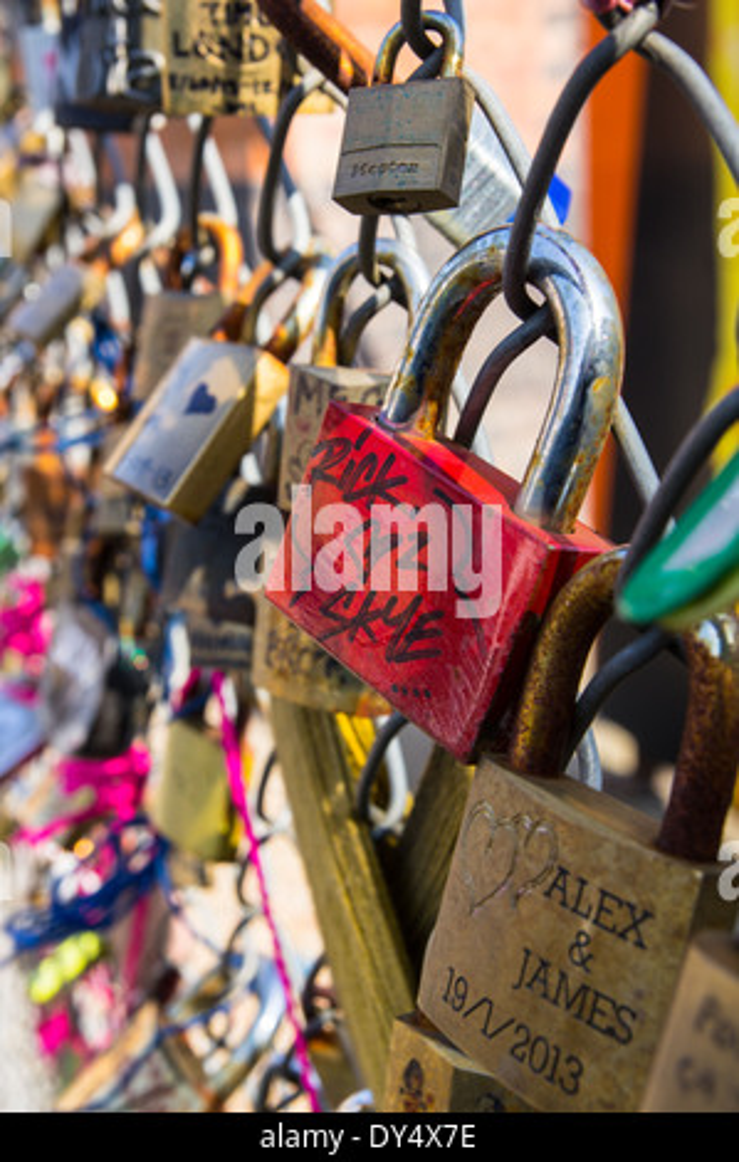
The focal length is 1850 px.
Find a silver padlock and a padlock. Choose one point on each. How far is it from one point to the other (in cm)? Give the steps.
Silver padlock: at (406, 134), depth ≈ 25.0 cm
Padlock: at (453, 505), depth ≈ 23.9 cm
Offset across the image ≈ 5.1 cm
Depth offset = 25.0 - 23.9 = 1.1 cm
Total distance = √(offset across the image² + depth offset²) = √(5.1² + 1.1²) = 5.2 cm
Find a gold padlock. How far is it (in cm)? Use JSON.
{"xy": [211, 414], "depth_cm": 33.8}
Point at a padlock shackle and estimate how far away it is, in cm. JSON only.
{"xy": [574, 369], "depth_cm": 23.5}
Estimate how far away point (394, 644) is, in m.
0.245
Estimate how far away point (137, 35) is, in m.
0.410
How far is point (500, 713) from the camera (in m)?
0.238
